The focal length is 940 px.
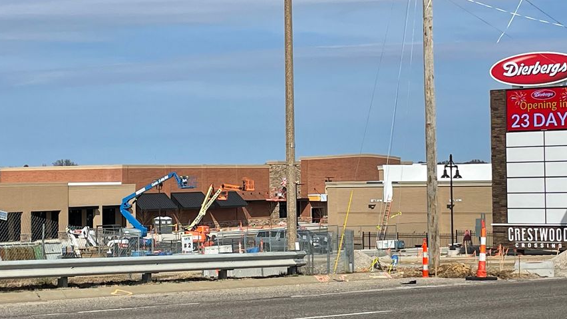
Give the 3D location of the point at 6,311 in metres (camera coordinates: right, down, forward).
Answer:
(-4.89, 2.69, 16.91)

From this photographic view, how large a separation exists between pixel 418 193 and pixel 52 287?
178 ft

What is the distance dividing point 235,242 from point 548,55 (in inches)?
780

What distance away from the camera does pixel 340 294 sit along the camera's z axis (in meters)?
19.5

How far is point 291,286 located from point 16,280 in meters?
6.05

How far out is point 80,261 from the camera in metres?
19.9

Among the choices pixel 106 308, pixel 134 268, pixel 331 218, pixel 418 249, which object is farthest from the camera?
pixel 331 218

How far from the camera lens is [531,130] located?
40.0m

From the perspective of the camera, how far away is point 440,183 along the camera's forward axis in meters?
74.3

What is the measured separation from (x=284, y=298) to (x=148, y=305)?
2773 millimetres

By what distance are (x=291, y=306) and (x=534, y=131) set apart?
2588 cm

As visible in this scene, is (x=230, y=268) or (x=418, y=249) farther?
(x=418, y=249)

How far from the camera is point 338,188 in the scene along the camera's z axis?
7860cm

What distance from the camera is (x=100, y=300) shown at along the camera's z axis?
18629 mm

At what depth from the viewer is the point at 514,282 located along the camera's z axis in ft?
74.2

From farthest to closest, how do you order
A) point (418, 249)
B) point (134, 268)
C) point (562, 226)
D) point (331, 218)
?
point (331, 218)
point (418, 249)
point (562, 226)
point (134, 268)

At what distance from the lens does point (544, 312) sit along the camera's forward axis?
15040mm

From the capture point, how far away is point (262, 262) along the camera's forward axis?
879 inches

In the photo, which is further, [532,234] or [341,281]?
[532,234]

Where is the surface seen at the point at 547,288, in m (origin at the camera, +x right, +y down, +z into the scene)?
(5.79, 2.82, 20.26)

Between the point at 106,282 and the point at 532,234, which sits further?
the point at 532,234

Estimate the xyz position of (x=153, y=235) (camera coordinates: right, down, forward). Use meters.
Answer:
(-9.12, 5.33, 66.42)

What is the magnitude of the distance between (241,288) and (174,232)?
177ft
